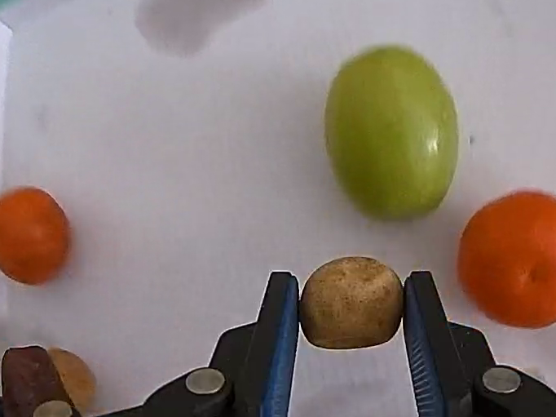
The side of the image the green fruit @ (390, 111) must move toward to reach the orange @ (526, 247) is the right.
The vertical direction in the picture that takes the orange @ (526, 247) to the green fruit @ (390, 111) is up.
